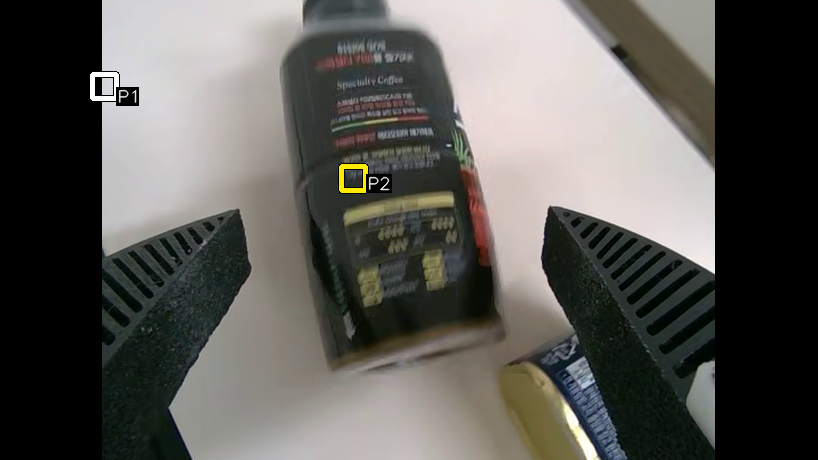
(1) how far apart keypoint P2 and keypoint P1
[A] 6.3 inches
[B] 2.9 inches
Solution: A
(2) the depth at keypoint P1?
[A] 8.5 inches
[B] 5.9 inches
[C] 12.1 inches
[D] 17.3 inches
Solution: A
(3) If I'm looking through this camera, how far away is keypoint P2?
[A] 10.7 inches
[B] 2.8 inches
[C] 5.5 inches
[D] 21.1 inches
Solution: C
